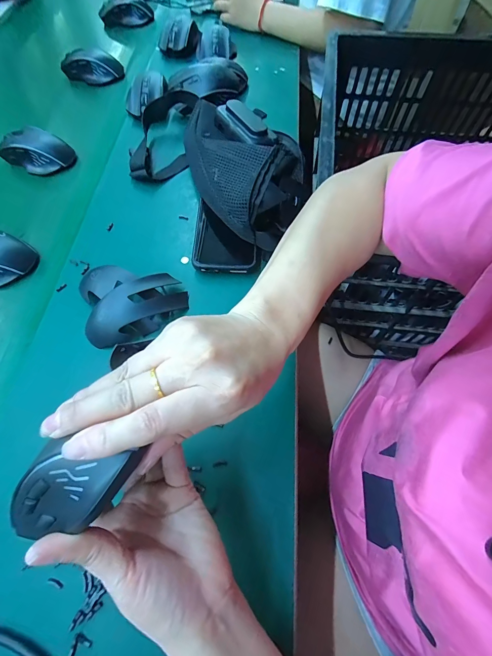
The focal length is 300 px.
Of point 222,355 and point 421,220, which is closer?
point 222,355

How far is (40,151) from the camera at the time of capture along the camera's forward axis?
0.45 meters

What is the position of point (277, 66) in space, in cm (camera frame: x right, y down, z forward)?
(6.2, -51.4, 58.9)

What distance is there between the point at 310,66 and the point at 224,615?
1002 mm

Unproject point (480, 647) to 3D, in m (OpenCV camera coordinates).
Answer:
(0.122, 0.166, 0.156)

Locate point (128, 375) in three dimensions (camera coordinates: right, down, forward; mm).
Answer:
(-63, 26, 162)

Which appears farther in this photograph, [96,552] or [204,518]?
[204,518]

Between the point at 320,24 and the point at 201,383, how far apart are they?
772mm

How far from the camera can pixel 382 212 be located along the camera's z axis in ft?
0.80

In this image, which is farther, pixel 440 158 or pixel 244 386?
pixel 440 158

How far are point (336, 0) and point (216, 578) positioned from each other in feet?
2.70

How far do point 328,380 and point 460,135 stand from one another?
0.59m

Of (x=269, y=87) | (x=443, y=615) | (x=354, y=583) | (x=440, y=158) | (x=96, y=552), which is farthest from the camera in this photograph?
(x=269, y=87)

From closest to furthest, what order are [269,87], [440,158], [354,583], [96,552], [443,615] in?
[96,552], [443,615], [440,158], [354,583], [269,87]

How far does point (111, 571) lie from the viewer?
6.18 inches

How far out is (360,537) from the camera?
13.01 inches

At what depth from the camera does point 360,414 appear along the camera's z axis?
1.290 ft

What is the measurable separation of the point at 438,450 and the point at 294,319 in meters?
0.14

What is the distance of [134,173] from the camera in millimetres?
439

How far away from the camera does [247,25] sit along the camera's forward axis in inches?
25.88

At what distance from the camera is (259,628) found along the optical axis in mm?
200

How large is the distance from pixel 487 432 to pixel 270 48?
2.547 feet

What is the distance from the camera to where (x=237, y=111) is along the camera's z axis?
0.41 meters
